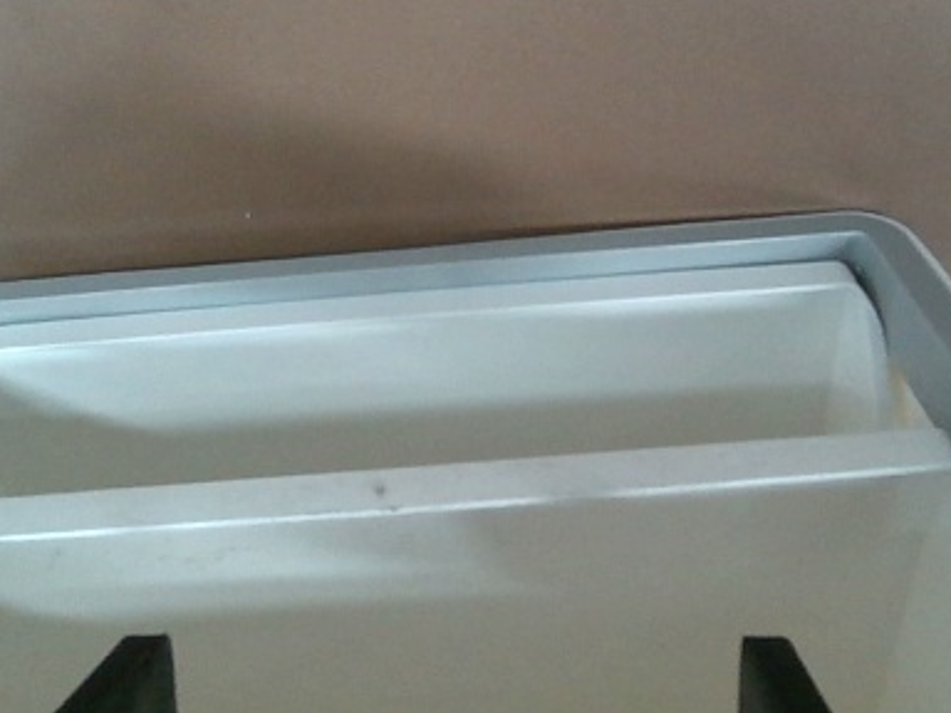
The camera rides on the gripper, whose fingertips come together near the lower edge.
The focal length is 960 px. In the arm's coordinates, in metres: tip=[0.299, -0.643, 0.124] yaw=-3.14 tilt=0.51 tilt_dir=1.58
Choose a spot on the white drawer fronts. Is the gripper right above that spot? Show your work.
White drawer fronts: at (390, 555)
Going straight down, the gripper lands at: (457, 692)
Offset right in the image ≈ -0.016 m
Offset up in the image ≈ -0.008 m (measured in the arm's xy plane; from this camera angle, the point appears above the landing spot)
Image right, in the arm's axes = (cos(yaw), sin(yaw)) = (cos(-3.14), sin(-3.14)) = (-1.000, -0.002)
Image up, in the arm's axes = (-sin(yaw), cos(yaw)) = (0.002, -1.000)
Move = offset right × image right + offset up × image up = -0.016 × (-1.000, -0.002) + (-0.008) × (0.002, -1.000) = (0.016, 0.008) m
Target = tip + move = (0.299, -0.643) + (0.016, 0.008) = (0.315, -0.635) m
Length of the move = √(0.016² + 0.008²) = 0.018 m
Lined up (within 0.02 m)? 0.018 < 0.02, so yes
